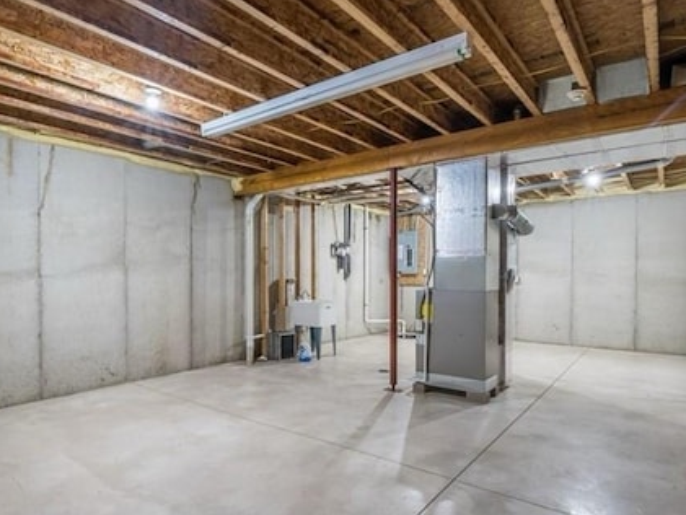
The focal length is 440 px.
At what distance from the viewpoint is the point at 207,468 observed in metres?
2.58

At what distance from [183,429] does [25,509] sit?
50.1 inches

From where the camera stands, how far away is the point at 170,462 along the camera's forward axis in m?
2.66

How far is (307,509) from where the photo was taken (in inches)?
85.5

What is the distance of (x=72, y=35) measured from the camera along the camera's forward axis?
2.59m

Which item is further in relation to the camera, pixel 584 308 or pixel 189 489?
pixel 584 308

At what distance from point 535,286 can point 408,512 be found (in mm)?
6628

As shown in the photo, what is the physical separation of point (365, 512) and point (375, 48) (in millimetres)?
2697

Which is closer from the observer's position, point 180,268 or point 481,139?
point 481,139

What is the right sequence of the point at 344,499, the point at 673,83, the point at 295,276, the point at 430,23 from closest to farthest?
1. the point at 344,499
2. the point at 430,23
3. the point at 673,83
4. the point at 295,276

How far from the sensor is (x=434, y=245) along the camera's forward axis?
4.71 meters

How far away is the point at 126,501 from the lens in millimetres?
2167

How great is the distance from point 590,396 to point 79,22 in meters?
5.15

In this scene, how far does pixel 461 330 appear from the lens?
445 centimetres

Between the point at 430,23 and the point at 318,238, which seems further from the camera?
the point at 318,238

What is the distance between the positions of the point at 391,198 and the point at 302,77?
190 cm

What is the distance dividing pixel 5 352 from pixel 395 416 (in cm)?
356

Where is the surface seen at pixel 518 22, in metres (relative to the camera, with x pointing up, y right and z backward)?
(1.39, 1.03, -2.86)

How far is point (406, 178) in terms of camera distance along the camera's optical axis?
17.7 feet

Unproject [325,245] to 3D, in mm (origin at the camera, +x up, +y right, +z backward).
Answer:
(195, -349, -7771)

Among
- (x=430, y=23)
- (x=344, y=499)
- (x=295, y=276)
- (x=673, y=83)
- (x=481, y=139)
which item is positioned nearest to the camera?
(x=344, y=499)

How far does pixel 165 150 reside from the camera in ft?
15.7

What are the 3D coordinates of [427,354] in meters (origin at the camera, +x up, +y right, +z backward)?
(-1.00, 0.84, -4.59)
